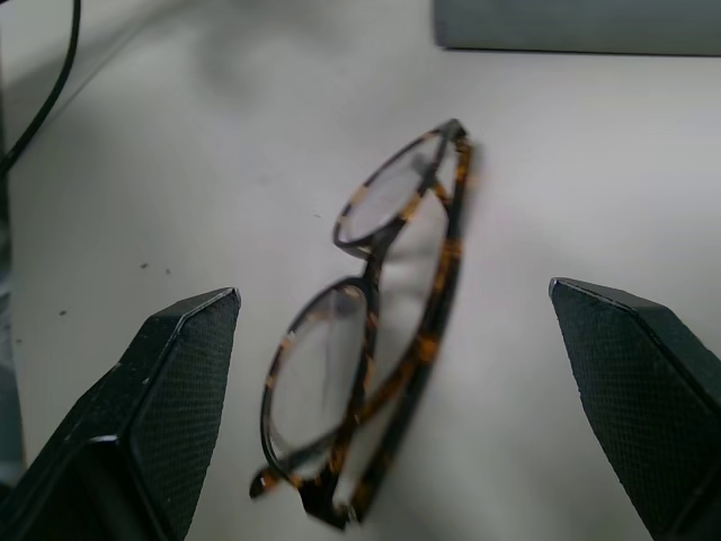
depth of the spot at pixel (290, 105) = 22.3 centimetres.
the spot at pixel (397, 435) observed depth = 11.7 centimetres.
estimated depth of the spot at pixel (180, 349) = 6.9 centimetres.
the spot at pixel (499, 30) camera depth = 19.7 centimetres.
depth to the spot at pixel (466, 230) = 14.8 centimetres.
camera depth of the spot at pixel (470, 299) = 13.3 centimetres.
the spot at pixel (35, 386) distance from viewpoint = 16.6 centimetres.
